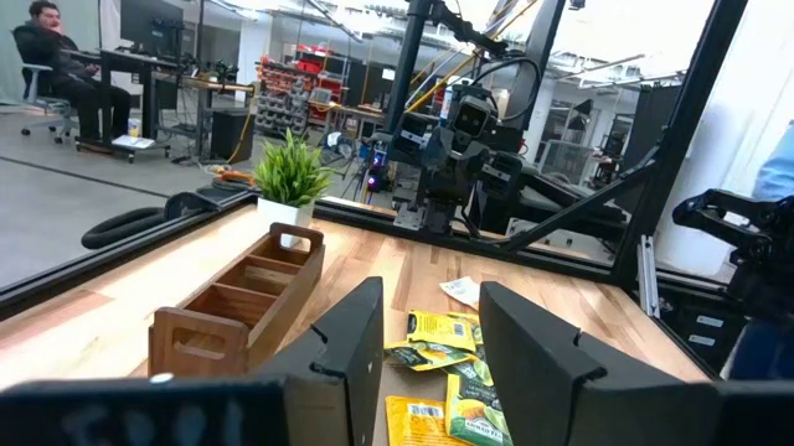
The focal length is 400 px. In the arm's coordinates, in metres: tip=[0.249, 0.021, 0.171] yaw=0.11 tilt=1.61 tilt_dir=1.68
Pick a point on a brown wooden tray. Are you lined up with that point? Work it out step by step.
Brown wooden tray: pixel (216, 336)
Going straight down, the gripper lands: below the picture
Gap right in the picture ≈ -0.126 m
Gap up in the picture ≈ 0.174 m
Picture right, in the arm's axes = (cos(yaw), sin(yaw)) = (cos(0.11), sin(0.11)) = (0.994, 0.110)
Picture up, in the arm's axes = (-sin(yaw), cos(yaw)) = (-0.110, 0.994)
Move = gap right * picture right + gap up * picture up = -0.126 * (0.994, 0.110) + 0.174 * (-0.110, 0.994) = (-0.144, 0.159) m
New position = tip + move = (0.249, 0.021) + (-0.144, 0.159) = (0.105, 0.180) m
Distance to move = sqrt((-0.144)^2 + 0.159^2) = 0.215 m
Lined up (within 0.02 m)? 0.215 >= 0.02, so no
